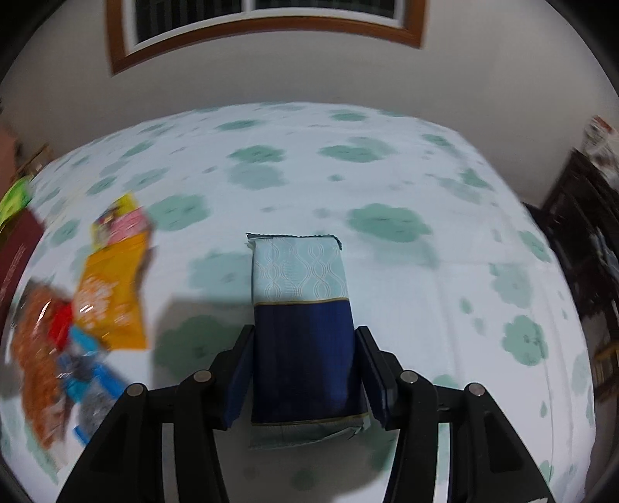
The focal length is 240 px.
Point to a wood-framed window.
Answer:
[263, 23]

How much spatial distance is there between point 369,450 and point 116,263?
7.49 inches

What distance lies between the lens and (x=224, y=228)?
0.178 m

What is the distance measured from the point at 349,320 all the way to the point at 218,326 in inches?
2.98

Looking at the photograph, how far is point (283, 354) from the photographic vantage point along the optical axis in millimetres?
102

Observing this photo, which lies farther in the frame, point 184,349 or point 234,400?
point 184,349

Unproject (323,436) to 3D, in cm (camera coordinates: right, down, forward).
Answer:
(0.8, 7.1, 8.3)

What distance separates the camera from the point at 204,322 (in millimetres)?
132

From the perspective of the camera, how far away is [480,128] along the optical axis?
0.856 metres

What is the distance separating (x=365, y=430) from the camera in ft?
0.322

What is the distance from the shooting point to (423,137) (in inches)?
12.58

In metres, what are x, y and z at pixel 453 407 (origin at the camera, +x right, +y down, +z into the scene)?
(0.052, 0.048, 0.060)

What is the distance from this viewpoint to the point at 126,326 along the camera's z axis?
11.2cm

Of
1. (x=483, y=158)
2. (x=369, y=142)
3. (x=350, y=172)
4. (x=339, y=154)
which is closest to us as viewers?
(x=350, y=172)

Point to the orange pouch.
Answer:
(112,293)

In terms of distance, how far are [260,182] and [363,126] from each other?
0.725 feet

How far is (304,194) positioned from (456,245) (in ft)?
0.465

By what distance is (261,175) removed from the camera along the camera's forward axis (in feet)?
0.726

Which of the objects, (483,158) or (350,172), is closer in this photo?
(350,172)
